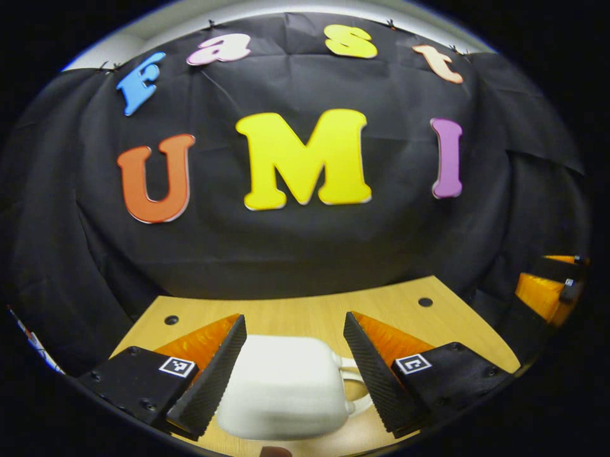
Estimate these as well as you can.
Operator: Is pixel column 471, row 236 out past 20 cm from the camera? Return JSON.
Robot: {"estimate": true}
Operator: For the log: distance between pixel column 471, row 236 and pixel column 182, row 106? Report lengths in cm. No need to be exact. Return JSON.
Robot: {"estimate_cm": 107}
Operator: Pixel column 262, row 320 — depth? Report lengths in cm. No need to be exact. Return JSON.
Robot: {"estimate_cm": 53}
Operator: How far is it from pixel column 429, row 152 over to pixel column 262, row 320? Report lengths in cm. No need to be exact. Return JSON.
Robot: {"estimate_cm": 75}
